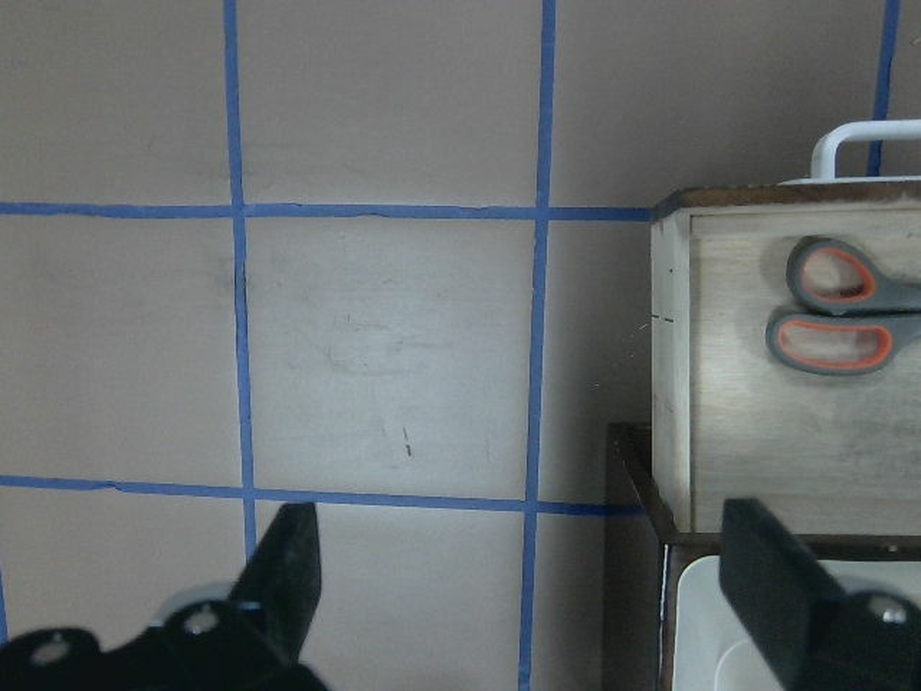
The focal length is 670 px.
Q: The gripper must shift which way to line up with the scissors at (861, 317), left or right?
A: right
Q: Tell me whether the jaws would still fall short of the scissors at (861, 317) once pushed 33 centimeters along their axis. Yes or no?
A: No
